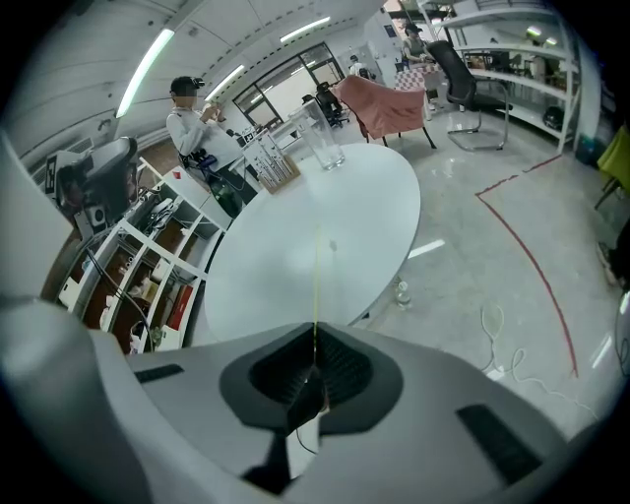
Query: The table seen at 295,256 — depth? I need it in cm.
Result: about 19.5 centimetres
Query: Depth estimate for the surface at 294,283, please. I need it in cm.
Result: about 17.0 centimetres
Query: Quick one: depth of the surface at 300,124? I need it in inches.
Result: about 8.8 inches
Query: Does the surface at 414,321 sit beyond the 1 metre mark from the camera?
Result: no
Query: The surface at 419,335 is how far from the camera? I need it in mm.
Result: about 530 millimetres
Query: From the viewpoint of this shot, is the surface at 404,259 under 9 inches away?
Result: yes
